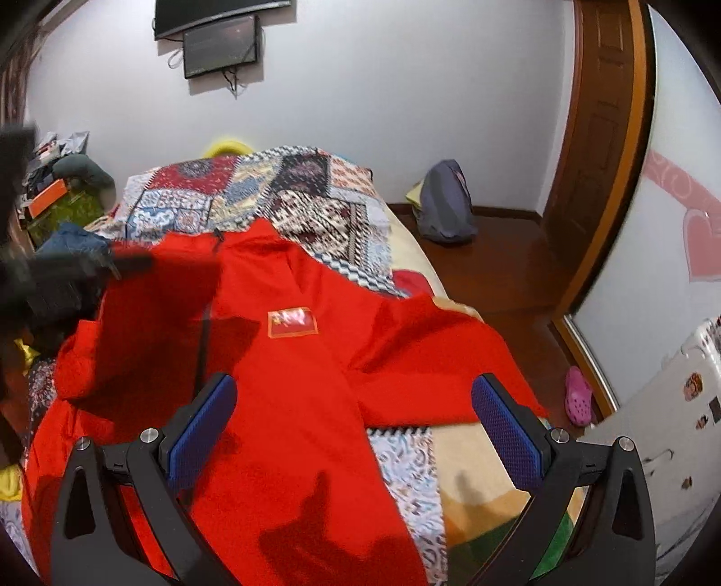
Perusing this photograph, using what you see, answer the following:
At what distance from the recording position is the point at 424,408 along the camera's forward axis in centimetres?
26.3

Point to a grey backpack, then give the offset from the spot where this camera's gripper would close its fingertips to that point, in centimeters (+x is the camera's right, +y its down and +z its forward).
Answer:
[444, 207], offset (48.8, -51.7, 123.2)

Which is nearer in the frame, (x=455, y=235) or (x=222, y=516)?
(x=222, y=516)

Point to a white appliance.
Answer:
(654, 396)

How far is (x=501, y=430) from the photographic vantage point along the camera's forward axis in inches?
3.17

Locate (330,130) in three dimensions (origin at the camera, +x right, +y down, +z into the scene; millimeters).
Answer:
(-117, -892, 1284)

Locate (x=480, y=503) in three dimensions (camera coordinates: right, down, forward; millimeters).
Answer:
(114, 183, 177)

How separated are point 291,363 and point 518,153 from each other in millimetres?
1918

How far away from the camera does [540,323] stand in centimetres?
105.1

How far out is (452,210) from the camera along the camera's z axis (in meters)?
1.35

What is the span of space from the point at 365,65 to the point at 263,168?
934 mm

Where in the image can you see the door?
(600,135)

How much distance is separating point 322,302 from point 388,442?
0.654 ft

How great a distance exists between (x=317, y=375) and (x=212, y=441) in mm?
200

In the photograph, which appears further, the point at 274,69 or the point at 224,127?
the point at 224,127

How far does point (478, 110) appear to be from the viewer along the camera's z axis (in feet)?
4.01

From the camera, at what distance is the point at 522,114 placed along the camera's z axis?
121.4 centimetres

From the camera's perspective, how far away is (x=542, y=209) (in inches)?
65.10

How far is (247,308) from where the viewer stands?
0.34m

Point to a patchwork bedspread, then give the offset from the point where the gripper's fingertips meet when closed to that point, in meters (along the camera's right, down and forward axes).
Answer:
(280, 198), offset (-0.157, -0.253, 0.435)

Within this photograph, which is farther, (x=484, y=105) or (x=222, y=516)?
(x=484, y=105)

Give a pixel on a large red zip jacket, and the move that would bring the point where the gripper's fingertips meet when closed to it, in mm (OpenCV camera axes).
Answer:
(316, 405), offset (-35, 65, 120)
